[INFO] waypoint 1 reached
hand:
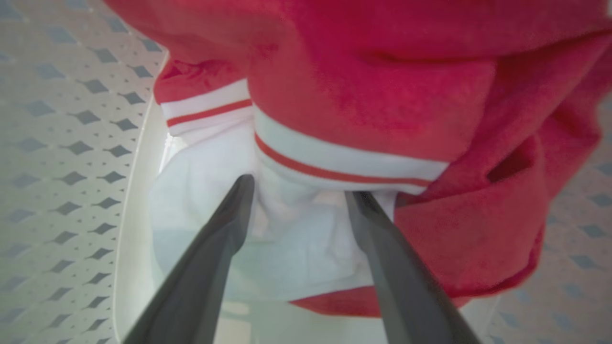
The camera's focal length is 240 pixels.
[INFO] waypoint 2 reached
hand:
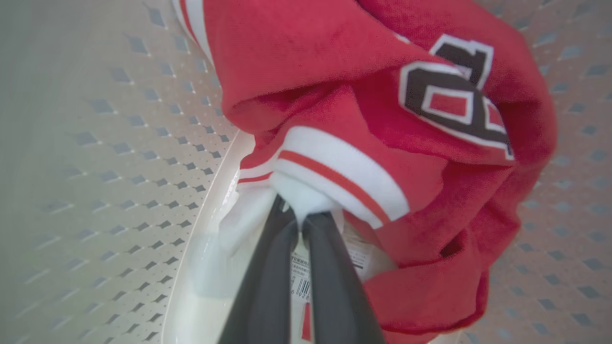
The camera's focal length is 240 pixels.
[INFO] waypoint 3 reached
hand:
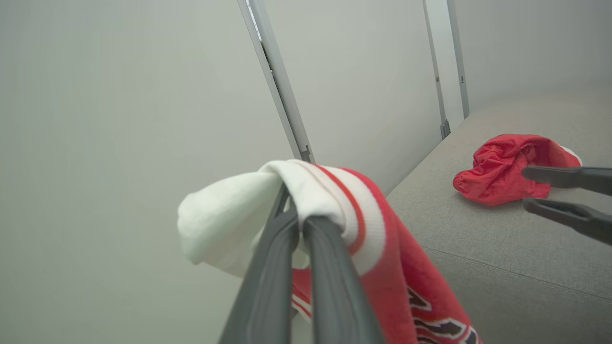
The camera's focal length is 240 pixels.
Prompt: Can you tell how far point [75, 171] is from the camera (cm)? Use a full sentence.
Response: From the viewpoint of this photo, point [75, 171] is 41.3 centimetres away.

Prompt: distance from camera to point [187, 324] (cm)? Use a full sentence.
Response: Point [187, 324] has a depth from the camera of 54.8 centimetres.

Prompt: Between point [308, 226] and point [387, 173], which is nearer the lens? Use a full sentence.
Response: Of point [387, 173] and point [308, 226], the camera is closer to point [308, 226].

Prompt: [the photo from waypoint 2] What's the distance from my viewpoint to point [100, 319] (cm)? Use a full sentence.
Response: The distance from the camera to point [100, 319] is 11.8 centimetres.

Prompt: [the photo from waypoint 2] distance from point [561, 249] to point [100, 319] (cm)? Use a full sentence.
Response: distance from point [561, 249] to point [100, 319] is roughly 23.5 centimetres

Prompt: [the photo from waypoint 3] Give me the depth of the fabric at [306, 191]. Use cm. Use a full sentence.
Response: The scene depth at the fabric at [306, 191] is 8.2 centimetres.

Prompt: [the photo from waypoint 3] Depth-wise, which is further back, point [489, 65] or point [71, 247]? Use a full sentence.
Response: Ranking point [489, 65] and point [71, 247] by depth, the farther comes out as point [489, 65].

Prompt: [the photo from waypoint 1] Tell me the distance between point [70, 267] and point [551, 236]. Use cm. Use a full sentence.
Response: The real-world distance between point [70, 267] and point [551, 236] is approximately 21.3 centimetres.

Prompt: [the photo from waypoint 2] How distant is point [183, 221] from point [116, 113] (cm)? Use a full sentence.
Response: The actual distance between point [116, 113] and point [183, 221] is close to 9.4 centimetres.

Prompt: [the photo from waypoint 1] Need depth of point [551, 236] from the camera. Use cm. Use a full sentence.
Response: Looking through the camera, point [551, 236] is about 9.1 centimetres away.

